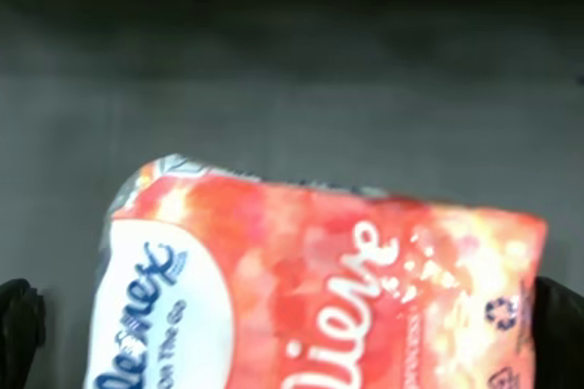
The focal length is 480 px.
Query: Estimate the distance from the fingertips to the close tissue pack. [cm] Roughly is fine.
Result: 2
